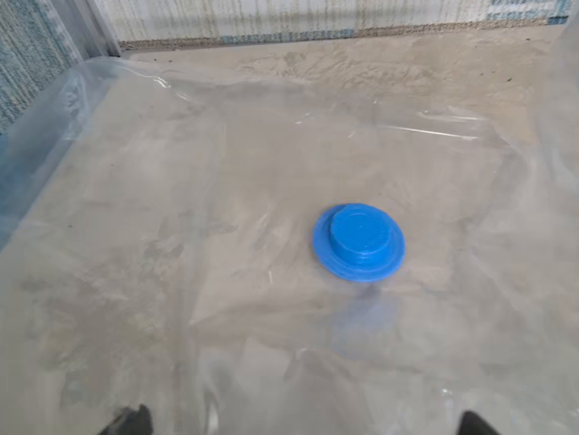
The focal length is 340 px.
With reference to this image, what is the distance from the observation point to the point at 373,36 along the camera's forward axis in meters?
0.346

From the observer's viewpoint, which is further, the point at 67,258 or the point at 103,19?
the point at 103,19

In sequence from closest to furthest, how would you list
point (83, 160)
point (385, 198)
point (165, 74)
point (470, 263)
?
point (470, 263) → point (385, 198) → point (83, 160) → point (165, 74)

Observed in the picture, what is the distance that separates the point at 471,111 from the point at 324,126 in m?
0.114

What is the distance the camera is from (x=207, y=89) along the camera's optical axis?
322 millimetres

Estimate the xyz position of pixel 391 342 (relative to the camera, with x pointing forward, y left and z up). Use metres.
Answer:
(0.160, -0.050, -0.057)

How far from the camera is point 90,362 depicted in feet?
0.576

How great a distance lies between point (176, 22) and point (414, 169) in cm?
30.6

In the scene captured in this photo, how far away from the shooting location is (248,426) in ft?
0.482

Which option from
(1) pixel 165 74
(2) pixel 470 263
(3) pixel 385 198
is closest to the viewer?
(2) pixel 470 263

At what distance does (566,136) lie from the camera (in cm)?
22.9

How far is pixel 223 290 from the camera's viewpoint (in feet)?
0.624

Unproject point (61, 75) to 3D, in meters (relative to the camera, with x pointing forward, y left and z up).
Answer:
(0.379, 0.240, 0.140)

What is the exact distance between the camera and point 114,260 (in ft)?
0.703

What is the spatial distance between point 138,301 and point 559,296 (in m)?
0.223

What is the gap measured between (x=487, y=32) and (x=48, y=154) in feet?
1.353

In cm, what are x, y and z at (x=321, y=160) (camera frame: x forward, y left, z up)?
(24.2, -2.3, 3.7)

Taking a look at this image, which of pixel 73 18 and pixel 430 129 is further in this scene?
pixel 73 18

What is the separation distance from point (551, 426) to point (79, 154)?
0.348 metres

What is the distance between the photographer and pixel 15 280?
21.6 cm

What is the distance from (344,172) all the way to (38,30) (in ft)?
1.138

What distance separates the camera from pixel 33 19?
352mm

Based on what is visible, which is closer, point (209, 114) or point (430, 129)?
point (430, 129)
